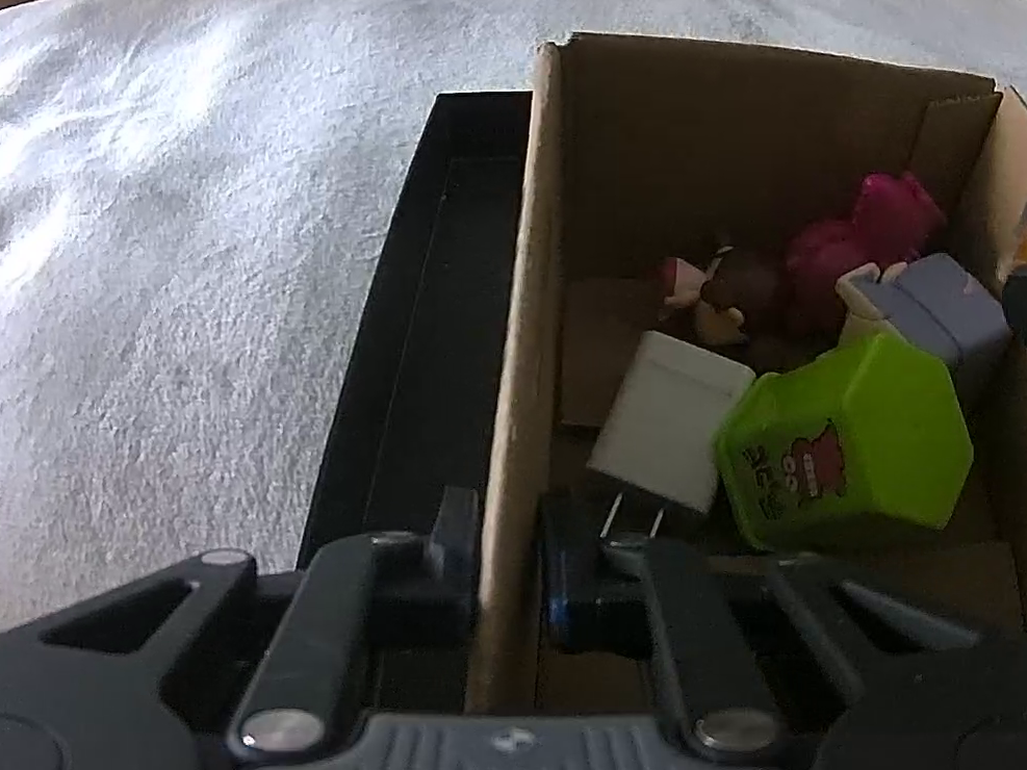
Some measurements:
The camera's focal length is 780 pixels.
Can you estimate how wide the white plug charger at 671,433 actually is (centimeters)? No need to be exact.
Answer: About 3 cm, judging by the image.
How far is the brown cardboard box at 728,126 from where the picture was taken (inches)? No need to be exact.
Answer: The brown cardboard box at 728,126 sits about 9 in away.
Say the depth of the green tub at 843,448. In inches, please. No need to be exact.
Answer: I'd say 7 in.
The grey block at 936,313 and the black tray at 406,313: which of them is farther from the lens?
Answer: The black tray, it's more distant.
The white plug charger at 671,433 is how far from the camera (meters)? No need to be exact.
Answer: It's roughly 0.21 m from the lens.
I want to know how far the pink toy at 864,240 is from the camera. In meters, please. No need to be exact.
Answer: Approximately 0.23 m.
